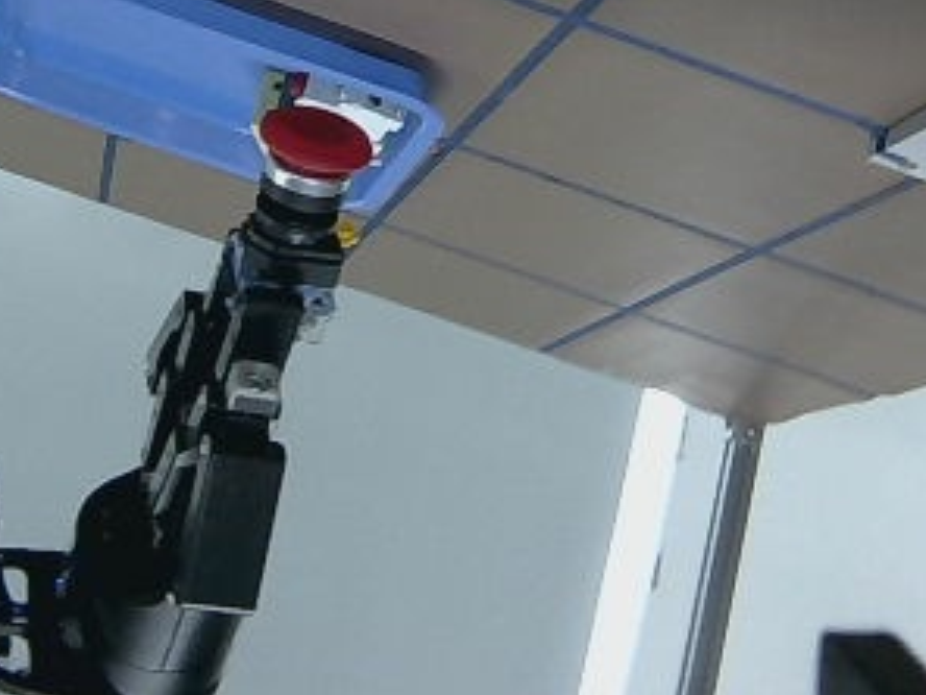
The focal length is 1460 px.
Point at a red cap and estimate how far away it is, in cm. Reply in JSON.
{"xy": [320, 145], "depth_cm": 56.2}
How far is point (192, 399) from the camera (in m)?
0.569
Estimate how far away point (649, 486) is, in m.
2.668
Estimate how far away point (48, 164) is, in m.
1.391
